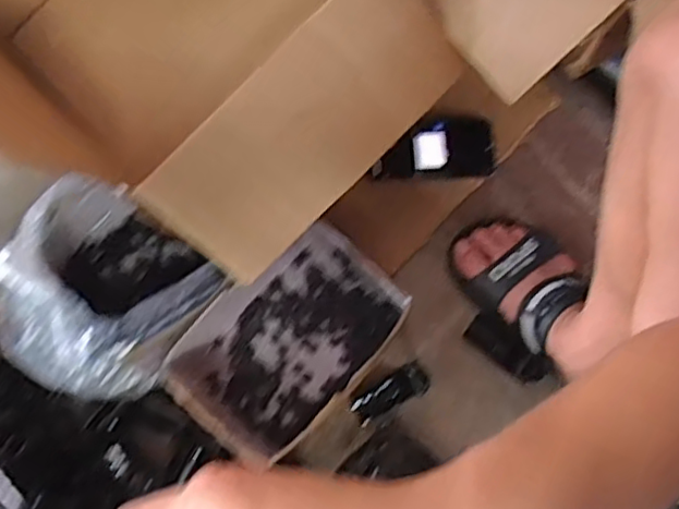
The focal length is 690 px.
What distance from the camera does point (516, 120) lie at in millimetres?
806

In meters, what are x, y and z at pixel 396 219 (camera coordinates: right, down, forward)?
(0.063, -0.039, 0.759)

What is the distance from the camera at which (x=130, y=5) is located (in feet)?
2.387

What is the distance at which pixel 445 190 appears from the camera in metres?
0.762

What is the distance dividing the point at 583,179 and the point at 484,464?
1.794ft

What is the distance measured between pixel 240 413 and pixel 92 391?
0.152m

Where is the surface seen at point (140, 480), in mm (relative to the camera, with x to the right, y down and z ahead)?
(-185, 210, 688)

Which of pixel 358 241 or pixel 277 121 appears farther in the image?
pixel 358 241

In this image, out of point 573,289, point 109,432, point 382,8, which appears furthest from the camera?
point 109,432

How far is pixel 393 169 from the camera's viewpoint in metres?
0.766

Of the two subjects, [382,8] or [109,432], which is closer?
[382,8]

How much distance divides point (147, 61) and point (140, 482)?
429 millimetres

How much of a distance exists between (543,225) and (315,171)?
0.276m

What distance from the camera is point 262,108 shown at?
62.3 cm

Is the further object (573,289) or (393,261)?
(393,261)

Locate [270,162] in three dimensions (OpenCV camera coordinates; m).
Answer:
(-0.062, -0.085, 0.640)

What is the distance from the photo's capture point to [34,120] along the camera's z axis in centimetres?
75.8

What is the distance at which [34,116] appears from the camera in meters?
0.757

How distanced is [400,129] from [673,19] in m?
0.322

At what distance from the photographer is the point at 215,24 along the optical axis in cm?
73.4

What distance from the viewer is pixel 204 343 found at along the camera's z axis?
0.758 metres

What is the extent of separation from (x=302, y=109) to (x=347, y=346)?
10.17 inches

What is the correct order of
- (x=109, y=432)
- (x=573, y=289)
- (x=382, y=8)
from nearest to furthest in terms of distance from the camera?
(x=382, y=8) < (x=573, y=289) < (x=109, y=432)
